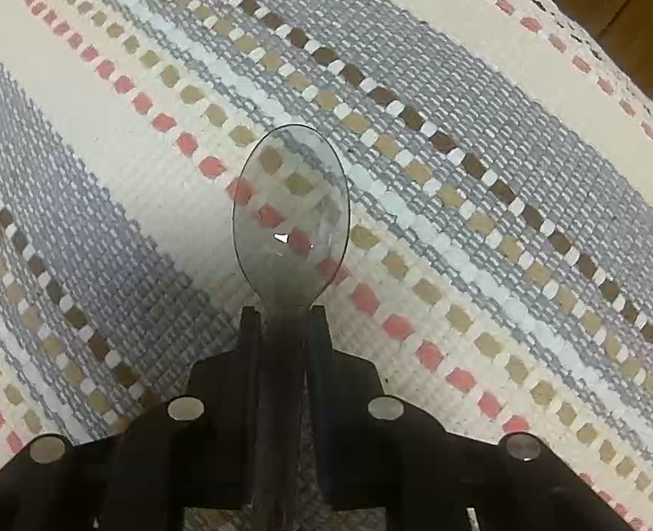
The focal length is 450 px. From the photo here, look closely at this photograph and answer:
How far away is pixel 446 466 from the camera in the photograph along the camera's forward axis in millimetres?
70

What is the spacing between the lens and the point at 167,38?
14.8 cm

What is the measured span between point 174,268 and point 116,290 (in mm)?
22

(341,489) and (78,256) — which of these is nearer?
(341,489)

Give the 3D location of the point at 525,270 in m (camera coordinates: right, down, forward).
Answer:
(0.064, 0.003, 0.134)

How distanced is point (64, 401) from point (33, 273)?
0.155 feet

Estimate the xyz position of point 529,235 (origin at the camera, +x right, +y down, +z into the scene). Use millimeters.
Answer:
(67, -8, 136)

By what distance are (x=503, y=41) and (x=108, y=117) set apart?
15.2 centimetres

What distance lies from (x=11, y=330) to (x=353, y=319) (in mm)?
122

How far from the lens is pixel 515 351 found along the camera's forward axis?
0.431 feet

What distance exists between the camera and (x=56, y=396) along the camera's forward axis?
129 millimetres

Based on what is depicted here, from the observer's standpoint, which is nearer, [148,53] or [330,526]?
[330,526]

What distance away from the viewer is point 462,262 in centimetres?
13.5

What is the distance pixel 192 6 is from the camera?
0.490ft

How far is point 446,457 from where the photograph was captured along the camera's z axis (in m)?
0.073

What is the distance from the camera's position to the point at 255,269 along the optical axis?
0.136m

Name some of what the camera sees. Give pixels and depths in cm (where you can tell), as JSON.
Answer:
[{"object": "striped woven cloth", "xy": [468, 151], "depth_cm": 14.0}, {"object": "clear plastic spoon", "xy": [290, 209]}]
